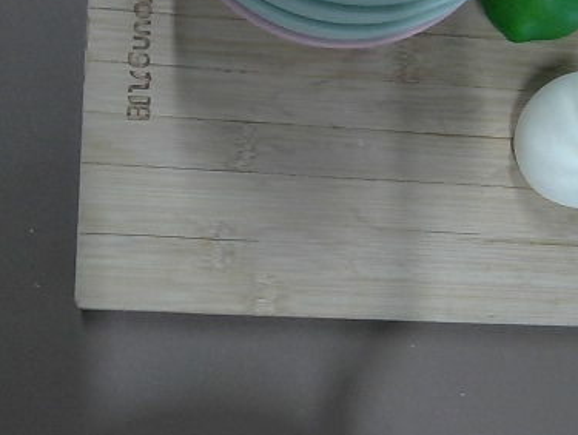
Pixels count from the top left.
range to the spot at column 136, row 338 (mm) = 332
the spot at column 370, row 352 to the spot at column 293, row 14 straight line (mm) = 174
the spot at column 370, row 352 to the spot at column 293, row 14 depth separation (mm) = 107
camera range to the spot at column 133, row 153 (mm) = 312
